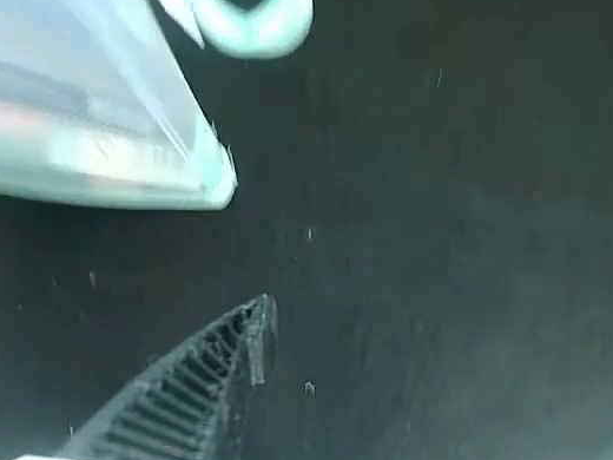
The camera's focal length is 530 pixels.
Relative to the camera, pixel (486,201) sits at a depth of 27.0 cm.
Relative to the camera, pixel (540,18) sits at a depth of 26.6 cm.
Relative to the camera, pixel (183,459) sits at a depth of 8.6 cm.
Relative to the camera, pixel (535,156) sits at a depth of 26.9 cm.
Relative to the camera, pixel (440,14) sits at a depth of 26.6 cm.
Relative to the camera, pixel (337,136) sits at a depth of 26.7 cm.
